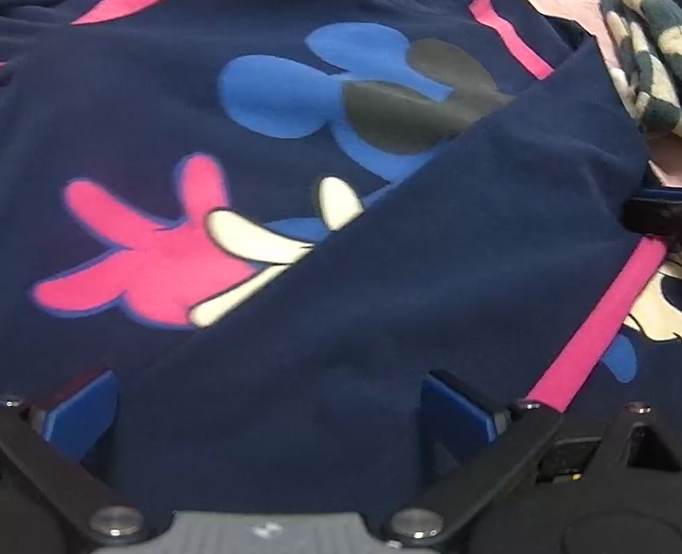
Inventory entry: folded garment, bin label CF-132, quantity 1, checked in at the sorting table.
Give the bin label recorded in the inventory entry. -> The bin label is CF-132.
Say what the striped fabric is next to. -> The striped fabric is next to the dark blue garment, at the upper right.
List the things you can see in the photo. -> A dark blue garment with a colorful print, a striped piece of fabric, some pale pink fabric and parts of a black and grey gripper with blue pads are in view.
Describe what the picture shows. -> A gripper with blue pads is positioned over a folded navy garment that has pink trim and a cartoon print of hand and round shapes in pink, blue, grey and cream.
Report the depth difference of the navy T-shirt @ (151, 139) with respect to the surface at (4, 379). -> 0.067 m.
